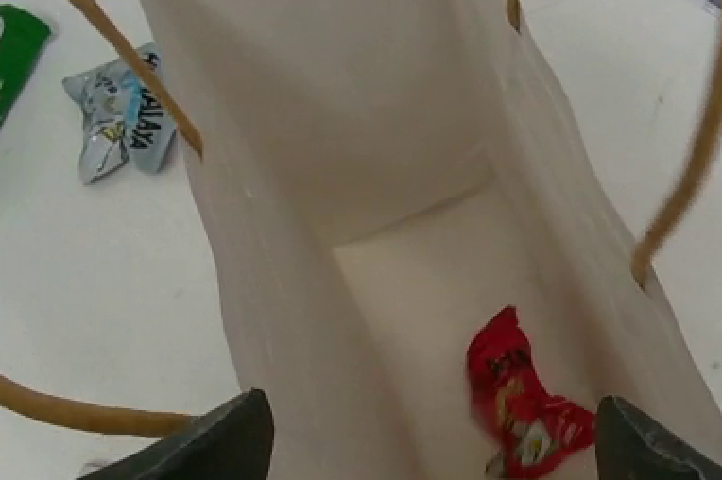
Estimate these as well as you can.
TCP lateral offset to the red snack packet at (535, 424) (mm) = right: 44
forward gap from the gripper tips along the tool axis to the red snack packet at (535, 424) (mm) = 134
depth of the grey packet at (129, 125) (mm) = 475
the grey packet at (129, 125) side relative to gripper (left/right) = left
